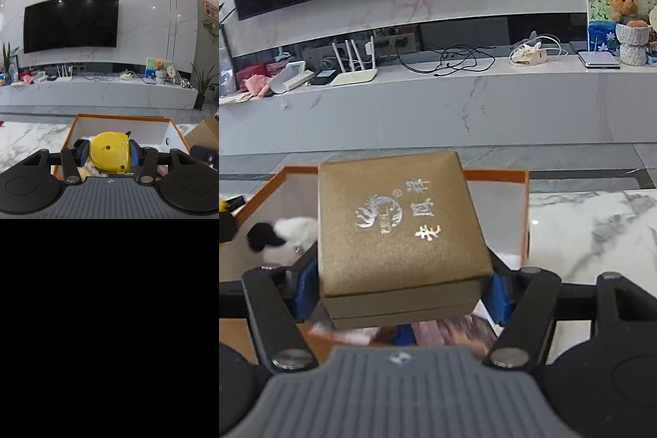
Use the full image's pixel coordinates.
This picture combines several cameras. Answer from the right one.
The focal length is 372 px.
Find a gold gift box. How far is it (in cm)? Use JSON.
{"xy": [402, 231], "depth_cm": 11.4}
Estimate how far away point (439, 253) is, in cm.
11.0
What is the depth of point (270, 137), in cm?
176.5
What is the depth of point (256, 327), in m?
0.066
